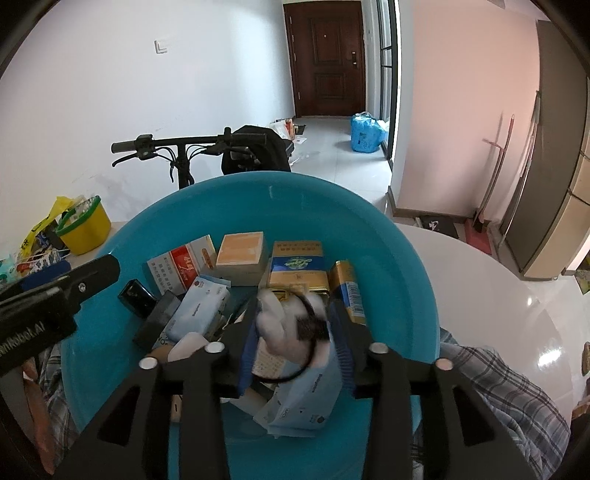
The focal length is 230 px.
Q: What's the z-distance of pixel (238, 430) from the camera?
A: Roughly 15 centimetres.
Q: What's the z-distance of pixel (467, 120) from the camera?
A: Roughly 84 centimetres.
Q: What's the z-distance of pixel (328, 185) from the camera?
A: Roughly 24 centimetres.
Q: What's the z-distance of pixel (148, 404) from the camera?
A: Roughly 4 centimetres.
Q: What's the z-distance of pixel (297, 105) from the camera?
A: Roughly 332 centimetres.
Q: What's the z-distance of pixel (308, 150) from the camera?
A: Roughly 236 centimetres.
